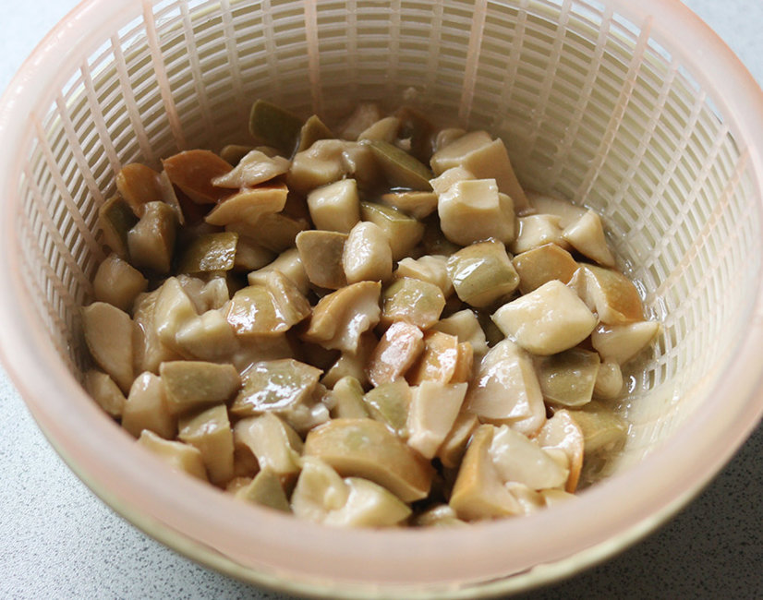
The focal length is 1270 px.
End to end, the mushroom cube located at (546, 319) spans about 1 inch.
